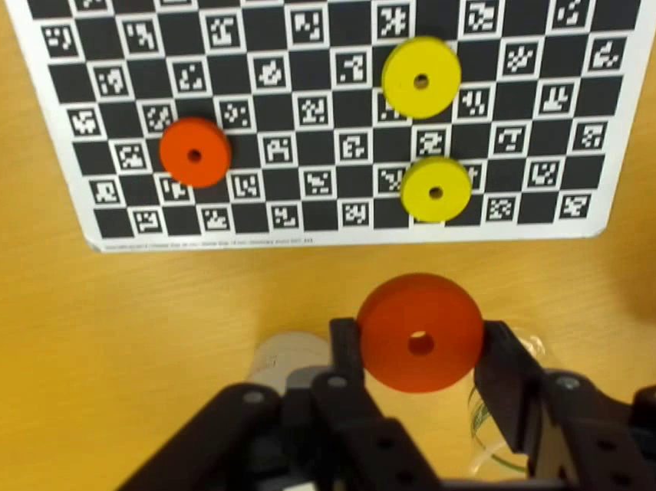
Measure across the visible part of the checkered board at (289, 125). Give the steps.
True span: about 29.9 cm
Edges: (48, 125), (631, 125)
Span in pixels = 631 - 48 = 583 px
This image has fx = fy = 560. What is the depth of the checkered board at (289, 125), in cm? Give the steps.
Depth = focal length * true span / span in pixels = 560 * 29.9 / 583 = 28.7 cm
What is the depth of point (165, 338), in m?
0.379
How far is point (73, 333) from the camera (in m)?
0.380
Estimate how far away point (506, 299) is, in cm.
35.0
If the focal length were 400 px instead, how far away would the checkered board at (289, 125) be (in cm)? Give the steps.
Depth = focal length * true span / span in pixels = 400 * 29.9 / 583 = 20.5 cm
